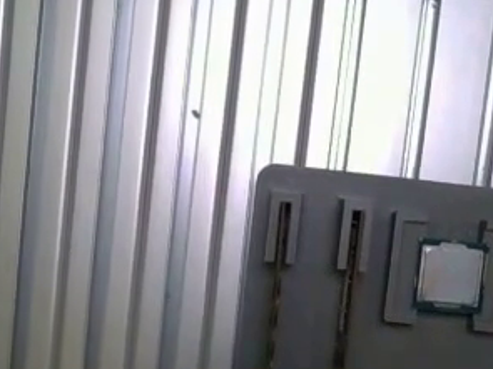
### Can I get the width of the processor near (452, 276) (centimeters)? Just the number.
3.3

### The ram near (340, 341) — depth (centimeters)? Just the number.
34.9

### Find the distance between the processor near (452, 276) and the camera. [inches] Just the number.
13.4

